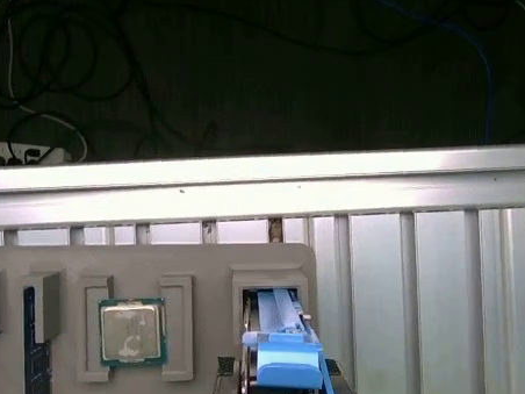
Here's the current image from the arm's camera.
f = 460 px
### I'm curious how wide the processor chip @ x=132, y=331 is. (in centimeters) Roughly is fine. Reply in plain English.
The true width of the processor chip @ x=132, y=331 is 4cm.

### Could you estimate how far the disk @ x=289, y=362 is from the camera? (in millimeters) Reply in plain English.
The distance between the lens and the disk @ x=289, y=362 is 125mm.

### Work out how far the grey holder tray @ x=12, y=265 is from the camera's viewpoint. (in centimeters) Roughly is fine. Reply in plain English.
From the viewpoint of this photo, the grey holder tray @ x=12, y=265 is 27cm away.

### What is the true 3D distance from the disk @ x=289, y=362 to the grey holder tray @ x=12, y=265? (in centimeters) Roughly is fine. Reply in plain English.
The distance from the disk @ x=289, y=362 to the grey holder tray @ x=12, y=265 is 21cm.

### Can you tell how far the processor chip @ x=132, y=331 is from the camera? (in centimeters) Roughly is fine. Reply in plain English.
Relative to the camera, the processor chip @ x=132, y=331 sits at a depth of 26cm.

